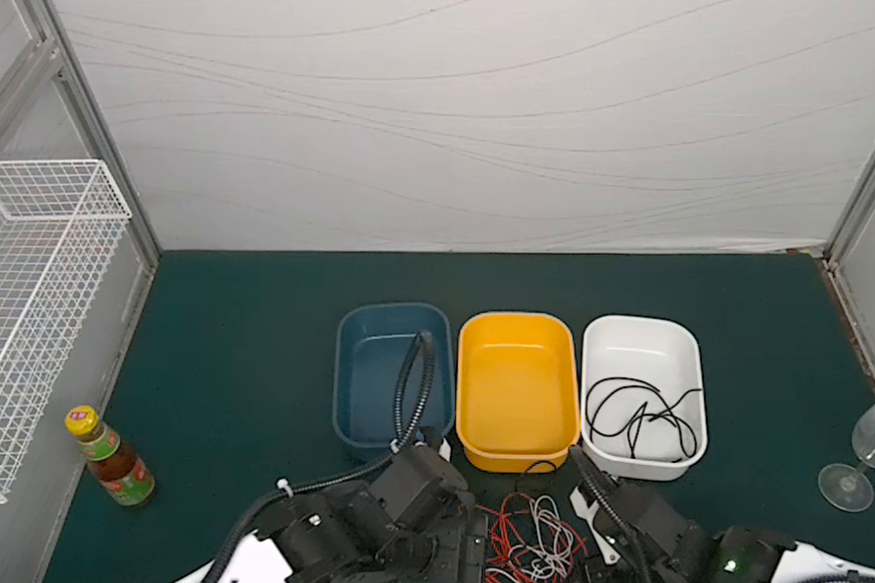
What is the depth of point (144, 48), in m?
0.967
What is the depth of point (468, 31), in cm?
94.7
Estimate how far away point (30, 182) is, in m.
0.785
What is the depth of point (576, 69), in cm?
99.1
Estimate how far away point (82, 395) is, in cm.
105.6
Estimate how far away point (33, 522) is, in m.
0.927
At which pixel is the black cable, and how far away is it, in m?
(669, 415), 1.033 m
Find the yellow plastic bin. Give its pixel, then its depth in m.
(517, 392), 1.034 m
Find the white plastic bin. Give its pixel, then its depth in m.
(644, 417), 1.009 m
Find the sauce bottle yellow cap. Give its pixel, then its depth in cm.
(127, 480), 88.5 cm
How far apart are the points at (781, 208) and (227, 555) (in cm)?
103.2
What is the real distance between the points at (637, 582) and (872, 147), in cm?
83.3
